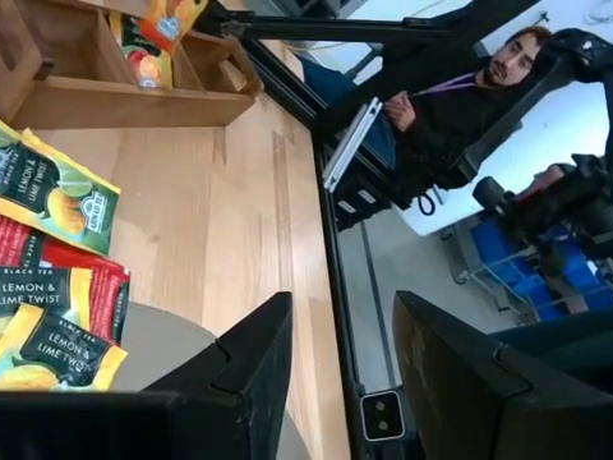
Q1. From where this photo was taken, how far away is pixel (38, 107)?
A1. 268 mm or so.

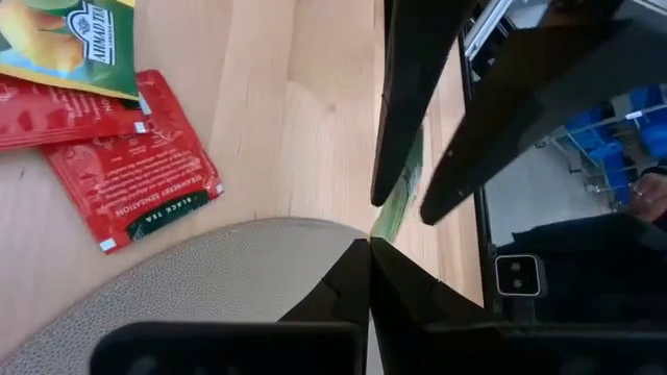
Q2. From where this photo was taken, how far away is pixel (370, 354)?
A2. 241 mm or so.

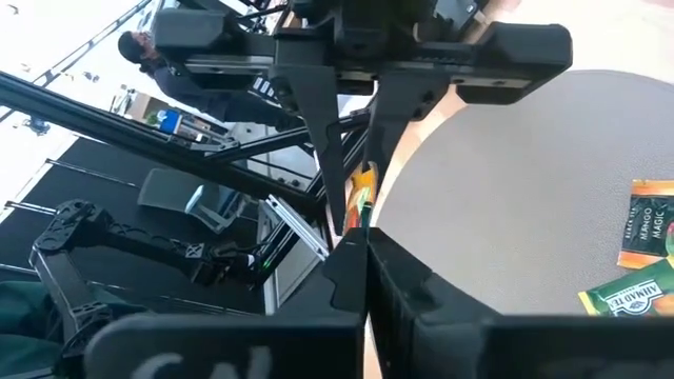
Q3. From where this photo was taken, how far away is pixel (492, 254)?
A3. 339 mm or so.

